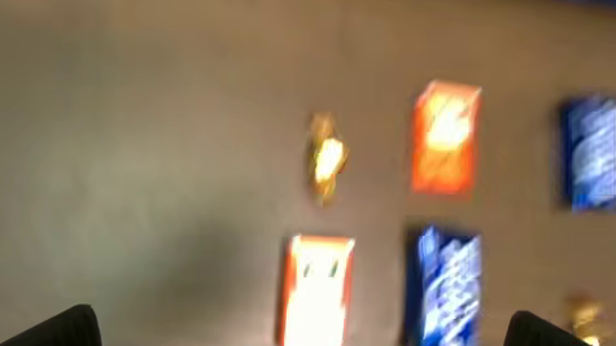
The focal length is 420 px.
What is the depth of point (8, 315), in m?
0.22
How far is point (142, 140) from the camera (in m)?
0.25
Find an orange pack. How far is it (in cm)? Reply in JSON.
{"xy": [450, 100], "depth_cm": 29.8}
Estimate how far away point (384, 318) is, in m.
0.26
